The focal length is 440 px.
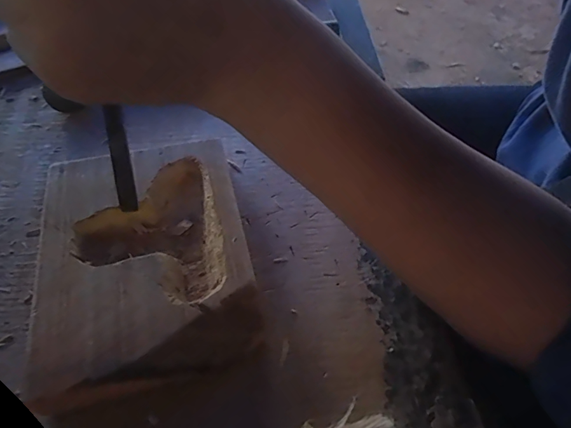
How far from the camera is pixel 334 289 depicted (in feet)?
0.769

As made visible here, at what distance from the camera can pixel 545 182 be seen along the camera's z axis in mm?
274

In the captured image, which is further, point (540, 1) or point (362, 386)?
point (540, 1)

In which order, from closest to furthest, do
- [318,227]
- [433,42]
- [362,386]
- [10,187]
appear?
[362,386], [318,227], [10,187], [433,42]

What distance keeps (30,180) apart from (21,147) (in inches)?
1.49

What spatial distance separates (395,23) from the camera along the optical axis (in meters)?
1.808

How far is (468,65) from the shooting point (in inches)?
61.72

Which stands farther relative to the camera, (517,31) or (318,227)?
(517,31)

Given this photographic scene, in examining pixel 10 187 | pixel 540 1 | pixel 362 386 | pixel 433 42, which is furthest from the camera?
pixel 540 1

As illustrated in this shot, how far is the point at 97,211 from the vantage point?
0.795 feet

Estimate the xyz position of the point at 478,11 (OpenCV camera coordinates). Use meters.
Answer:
(0.814, -0.857, 1.853)

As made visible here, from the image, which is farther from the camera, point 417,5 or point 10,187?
point 417,5

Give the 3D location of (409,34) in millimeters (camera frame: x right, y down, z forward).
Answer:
(489, -710, 1736)

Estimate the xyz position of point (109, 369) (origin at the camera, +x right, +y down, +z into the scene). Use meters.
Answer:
(-0.075, 0.066, 0.186)

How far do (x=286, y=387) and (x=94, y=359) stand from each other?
8.5 cm

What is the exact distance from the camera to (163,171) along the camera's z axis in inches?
10.28

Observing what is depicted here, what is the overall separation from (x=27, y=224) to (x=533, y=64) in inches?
68.95

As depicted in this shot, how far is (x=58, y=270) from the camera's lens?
8.60 inches

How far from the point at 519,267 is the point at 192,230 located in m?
0.165

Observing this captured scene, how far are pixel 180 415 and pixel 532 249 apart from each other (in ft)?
0.552

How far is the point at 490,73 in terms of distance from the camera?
1.535m

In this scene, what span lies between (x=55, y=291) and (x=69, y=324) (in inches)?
0.84

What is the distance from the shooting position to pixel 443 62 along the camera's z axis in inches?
62.56
